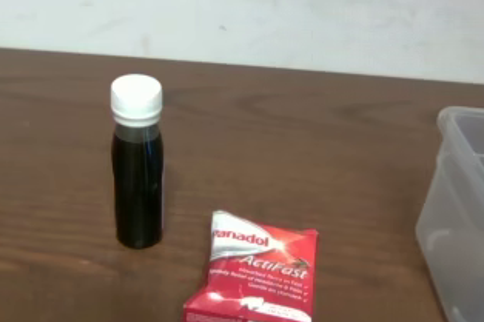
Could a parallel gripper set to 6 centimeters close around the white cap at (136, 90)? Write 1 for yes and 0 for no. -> 1
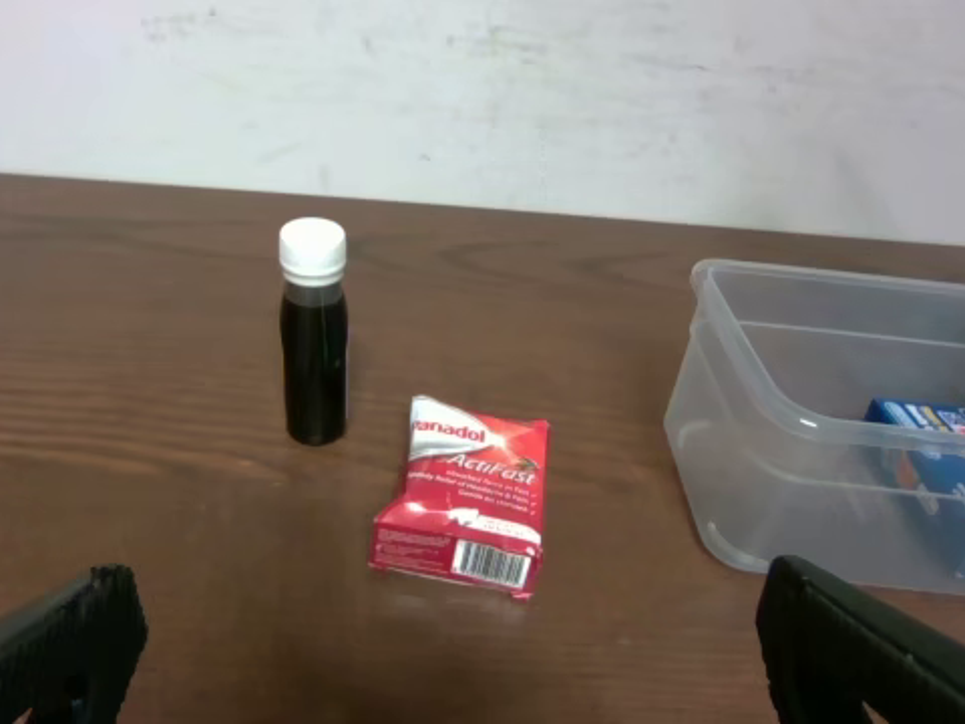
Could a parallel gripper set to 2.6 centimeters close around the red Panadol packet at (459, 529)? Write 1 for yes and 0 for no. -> 0
